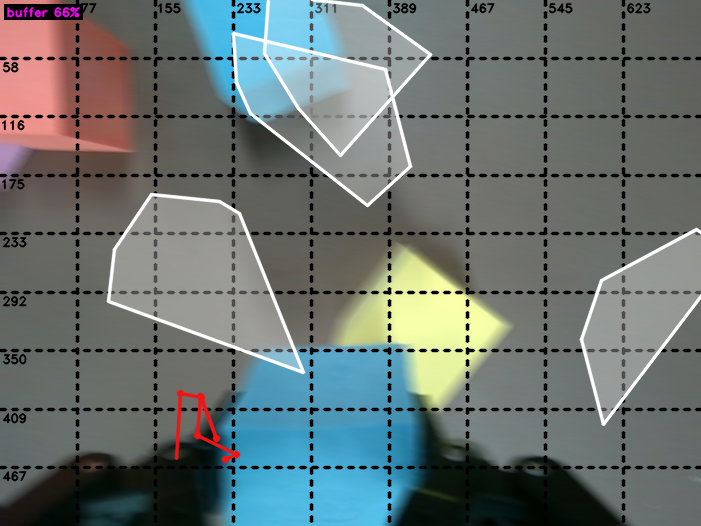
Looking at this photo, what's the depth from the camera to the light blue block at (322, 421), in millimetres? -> Depth: 123 mm.
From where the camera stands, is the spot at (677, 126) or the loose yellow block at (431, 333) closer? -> The loose yellow block at (431, 333) is in front.
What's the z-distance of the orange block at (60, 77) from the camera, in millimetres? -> Somewhere near 200 mm.
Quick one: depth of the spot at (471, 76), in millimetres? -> The spot at (471, 76) sits about 248 mm away.
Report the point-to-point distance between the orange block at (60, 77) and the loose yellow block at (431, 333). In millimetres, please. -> The distance is about 216 mm.
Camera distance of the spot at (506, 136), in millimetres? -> Somewhere near 252 mm.
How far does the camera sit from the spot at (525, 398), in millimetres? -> Close to 273 mm.
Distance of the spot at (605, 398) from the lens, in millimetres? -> Approximately 271 mm.
